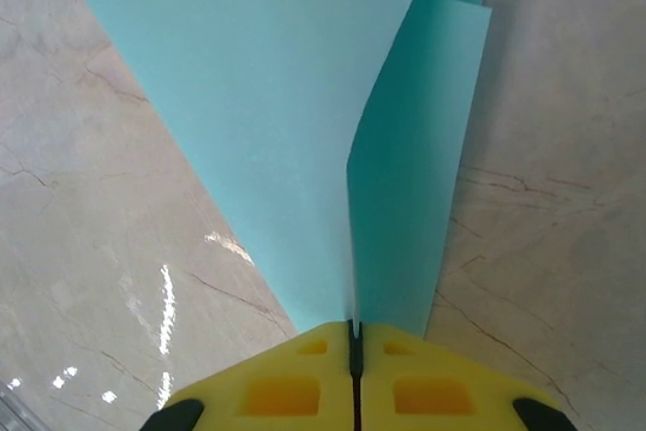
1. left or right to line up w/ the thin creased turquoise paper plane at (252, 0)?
left
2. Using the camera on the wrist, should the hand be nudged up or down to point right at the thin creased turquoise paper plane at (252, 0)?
up
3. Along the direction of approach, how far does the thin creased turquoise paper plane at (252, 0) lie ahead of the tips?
24 mm
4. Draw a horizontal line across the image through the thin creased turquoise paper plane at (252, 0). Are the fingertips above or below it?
below
